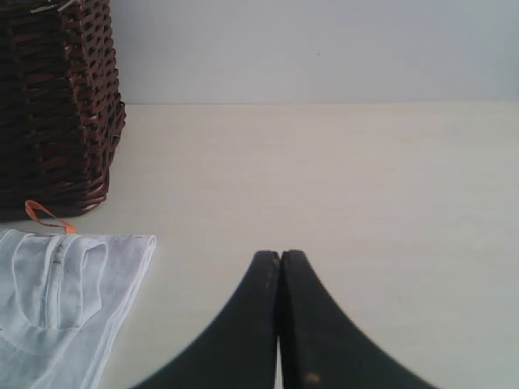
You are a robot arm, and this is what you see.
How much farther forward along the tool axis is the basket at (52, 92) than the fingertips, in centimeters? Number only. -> 27
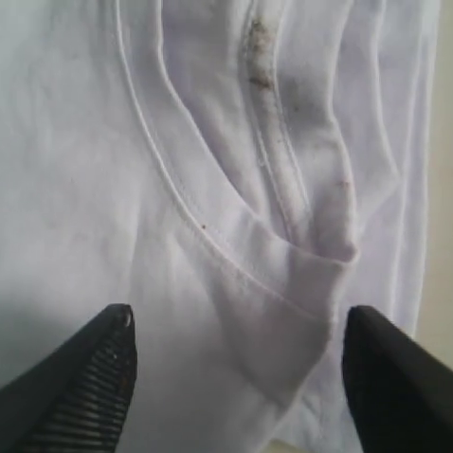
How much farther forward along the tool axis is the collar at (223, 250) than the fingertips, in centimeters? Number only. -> 4
